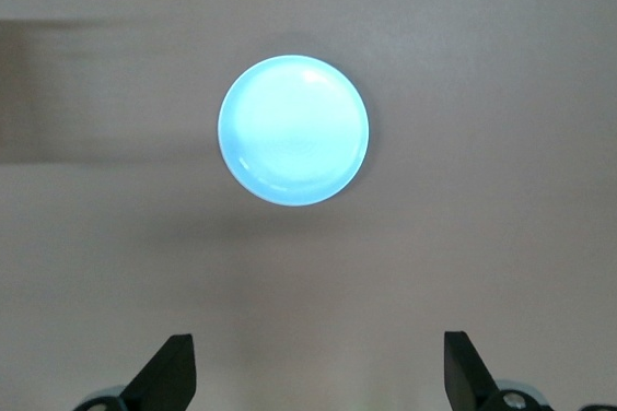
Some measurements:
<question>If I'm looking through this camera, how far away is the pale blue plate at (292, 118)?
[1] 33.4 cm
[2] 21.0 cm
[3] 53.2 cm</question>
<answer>3</answer>
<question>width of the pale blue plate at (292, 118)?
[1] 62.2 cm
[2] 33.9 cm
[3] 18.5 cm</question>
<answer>3</answer>
